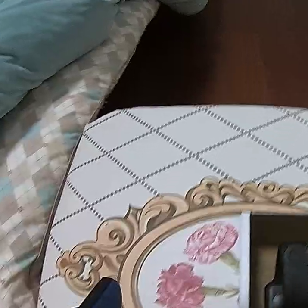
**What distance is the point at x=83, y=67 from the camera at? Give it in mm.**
Its depth is about 436 millimeters.

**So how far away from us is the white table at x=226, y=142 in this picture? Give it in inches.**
Estimated at 11.1 inches.

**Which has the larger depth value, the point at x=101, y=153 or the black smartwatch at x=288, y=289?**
I'd go with the point at x=101, y=153.

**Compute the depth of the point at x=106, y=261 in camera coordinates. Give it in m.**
It's 0.242 meters away.

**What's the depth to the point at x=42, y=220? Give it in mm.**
Somewhere near 308 millimeters.

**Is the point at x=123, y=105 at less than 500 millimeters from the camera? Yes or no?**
No.

